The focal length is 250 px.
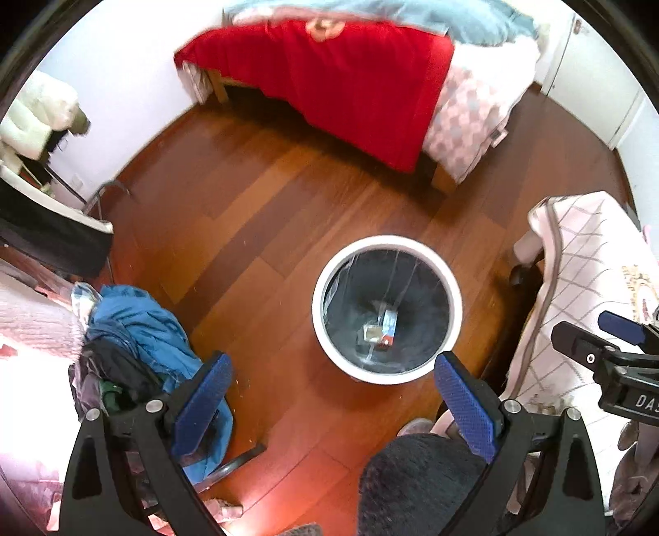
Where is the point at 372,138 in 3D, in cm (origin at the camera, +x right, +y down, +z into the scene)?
(12.4, -43.3, 68.3)

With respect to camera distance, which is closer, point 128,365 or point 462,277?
point 128,365

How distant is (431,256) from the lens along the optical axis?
0.406 meters

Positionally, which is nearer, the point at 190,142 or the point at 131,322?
the point at 131,322

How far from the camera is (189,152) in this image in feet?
3.186

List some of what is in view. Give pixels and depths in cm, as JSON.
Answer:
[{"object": "blue-and-red wrapper", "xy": [390, 327], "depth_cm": 57.7}, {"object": "round white trash bin", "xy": [453, 288], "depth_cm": 38.4}, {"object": "bed", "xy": [329, 82], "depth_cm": 59.5}]

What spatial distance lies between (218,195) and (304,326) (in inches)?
23.24

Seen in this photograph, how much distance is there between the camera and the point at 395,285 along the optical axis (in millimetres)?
548

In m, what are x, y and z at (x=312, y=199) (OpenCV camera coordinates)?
(-0.064, -0.262, 0.794)

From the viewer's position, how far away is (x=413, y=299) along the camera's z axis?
0.532 metres

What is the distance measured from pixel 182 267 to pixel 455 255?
2.870 feet

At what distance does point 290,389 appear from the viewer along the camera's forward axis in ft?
1.965

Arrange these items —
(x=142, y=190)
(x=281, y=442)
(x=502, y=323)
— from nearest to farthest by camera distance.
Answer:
(x=281, y=442) → (x=502, y=323) → (x=142, y=190)

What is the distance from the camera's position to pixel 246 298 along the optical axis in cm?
69.3

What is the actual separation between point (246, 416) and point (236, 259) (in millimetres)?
463

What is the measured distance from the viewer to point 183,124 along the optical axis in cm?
108.7

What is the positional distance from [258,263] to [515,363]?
695 millimetres

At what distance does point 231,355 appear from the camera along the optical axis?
638 millimetres
